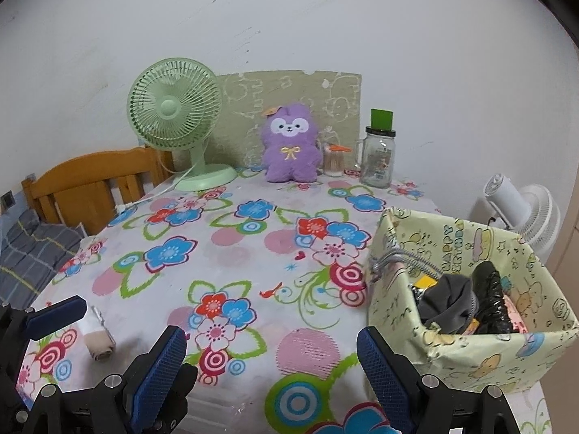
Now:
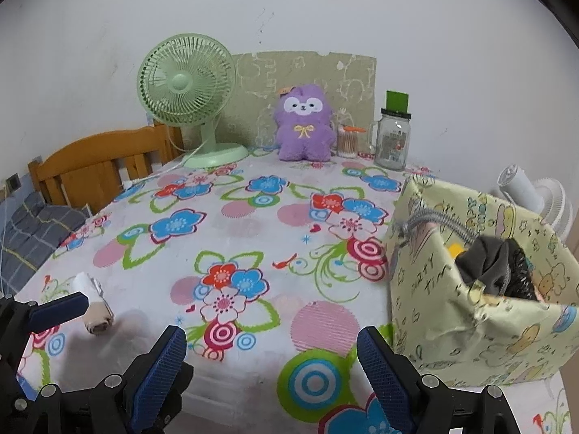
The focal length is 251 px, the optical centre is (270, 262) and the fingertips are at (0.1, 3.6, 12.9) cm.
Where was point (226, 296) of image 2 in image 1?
[217, 326]
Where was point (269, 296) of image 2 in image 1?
[257, 325]
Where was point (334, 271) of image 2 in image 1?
[317, 299]
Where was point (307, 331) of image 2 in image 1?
[291, 356]
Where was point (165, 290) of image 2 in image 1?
[162, 319]
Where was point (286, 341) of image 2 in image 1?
[272, 366]
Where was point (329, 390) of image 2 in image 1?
[310, 409]
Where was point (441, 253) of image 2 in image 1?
[405, 294]
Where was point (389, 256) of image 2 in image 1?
[368, 284]
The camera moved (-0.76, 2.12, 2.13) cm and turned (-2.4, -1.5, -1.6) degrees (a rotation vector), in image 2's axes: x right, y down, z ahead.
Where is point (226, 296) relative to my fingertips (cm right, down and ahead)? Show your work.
In image 1: (217, 326)
Lens distortion: too large to triangulate
Depth ≈ 22.8 cm
Right of the camera = (x − centre x) × depth ÷ focal length = (226 − 270) × 22.8 ÷ 251 = -4.0 cm
Down from the camera = (y − centre y) × depth ÷ focal length = (296 − 262) × 22.8 ÷ 251 = 3.1 cm
Offset = (right, down, depth) − fingertips = (-4.0, 3.1, 22.8) − (0.1, 3.6, 12.9) = (-4.1, -0.5, 9.9) cm
Between the fingers? no
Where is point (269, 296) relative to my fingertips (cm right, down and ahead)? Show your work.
In image 1: (257, 325)
Lens distortion: small
With the camera's turn undone = (257, 325) rotated by (2.4, 1.5, 1.6) degrees = (262, 314)
Parallax in y = 314 − 296 = 18 px
Pixels from centre = 314 − 262 = 52 px
Depth = (focal length × move down − pixels from centre × move ahead) ÷ parallax = (251 × 2.12 − 52 × 2.13) ÷ 18 = (532.12 − 110.76) ÷ 18 = 421.36 ÷ 18 = 23.4 cm
Right of the camera = (x − centre x) × depth ÷ focal length = (269 − 270) × 23.4 ÷ 251 = -0.1 cm
Down from the camera = (y − centre y) × depth ÷ focal length = (296 − 262) × 23.4 ÷ 251 = 3.2 cm
Offset = (right, down, depth) − fingertips = (-0.1, 3.2, 23.4) − (0.1, 3.6, 12.9) = (-0.2, -0.4, 10.5) cm
Between the fingers? no
